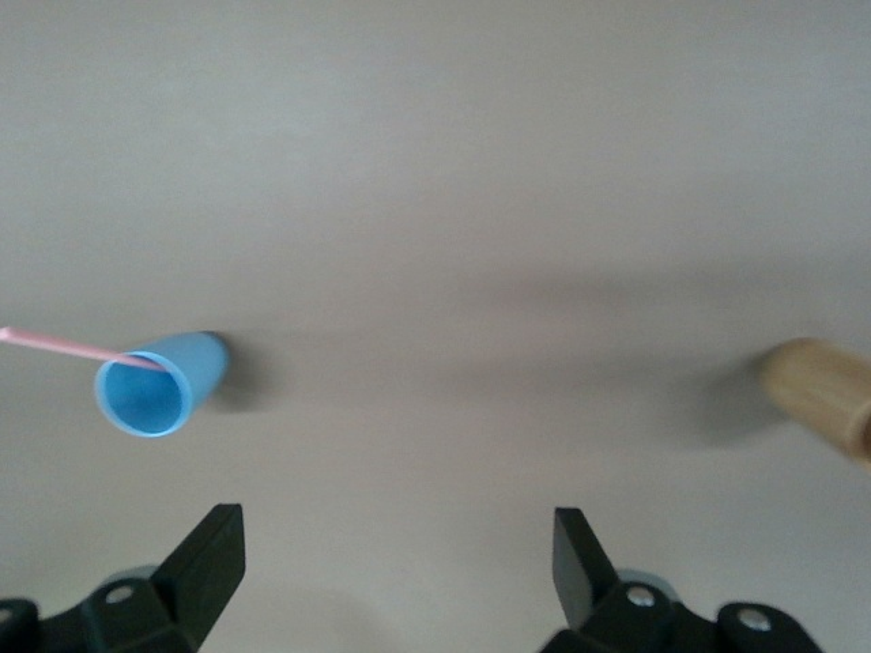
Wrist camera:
The blue cup: how wide? Answer in cm. Return JSON. -> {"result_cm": 7.5}
What's the depth of the blue cup in this frame? Answer in cm. Return JSON. -> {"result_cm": 48.6}
Checking: how far is the pink chopstick at (123, 359) from the blue cup at (146, 402)? Answer in cm. Return JSON. -> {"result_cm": 6.5}
